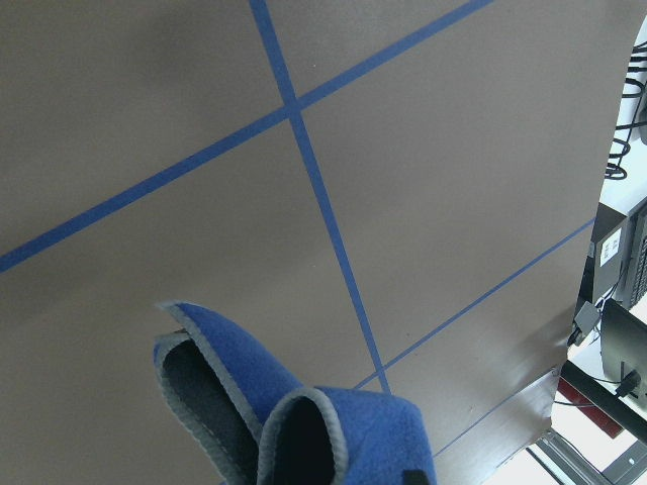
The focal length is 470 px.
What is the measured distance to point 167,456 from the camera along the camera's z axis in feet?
1.59

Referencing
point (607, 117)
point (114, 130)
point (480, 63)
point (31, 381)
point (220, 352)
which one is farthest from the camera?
point (607, 117)

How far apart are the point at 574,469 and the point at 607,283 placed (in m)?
0.52

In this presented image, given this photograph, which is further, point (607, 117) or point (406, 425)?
point (607, 117)

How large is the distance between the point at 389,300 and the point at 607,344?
677 mm

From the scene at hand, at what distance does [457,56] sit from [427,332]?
364 millimetres

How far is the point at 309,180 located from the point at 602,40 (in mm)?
354

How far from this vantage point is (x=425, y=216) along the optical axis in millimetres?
492

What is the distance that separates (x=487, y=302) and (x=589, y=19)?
374mm

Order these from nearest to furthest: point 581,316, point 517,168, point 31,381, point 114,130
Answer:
1. point 114,130
2. point 31,381
3. point 517,168
4. point 581,316

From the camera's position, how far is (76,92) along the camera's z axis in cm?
26.4

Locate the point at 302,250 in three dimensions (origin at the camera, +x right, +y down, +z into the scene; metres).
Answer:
(-0.019, 0.004, 0.425)

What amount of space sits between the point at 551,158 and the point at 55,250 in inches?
20.55

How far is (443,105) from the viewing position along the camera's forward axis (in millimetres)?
419

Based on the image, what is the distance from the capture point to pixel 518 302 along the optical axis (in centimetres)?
73.2

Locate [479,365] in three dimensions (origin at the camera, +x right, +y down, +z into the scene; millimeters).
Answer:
(260, 201, 788)

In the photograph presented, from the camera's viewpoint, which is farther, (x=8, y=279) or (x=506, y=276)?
(x=506, y=276)

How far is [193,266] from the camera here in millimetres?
372

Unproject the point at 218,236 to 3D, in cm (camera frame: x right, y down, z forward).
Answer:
(-8.3, -0.7, 36.9)

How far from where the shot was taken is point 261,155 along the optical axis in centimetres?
34.9

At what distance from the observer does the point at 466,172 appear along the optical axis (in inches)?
19.17

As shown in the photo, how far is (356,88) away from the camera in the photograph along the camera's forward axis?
0.36 metres

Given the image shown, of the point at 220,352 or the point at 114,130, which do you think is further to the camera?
the point at 114,130
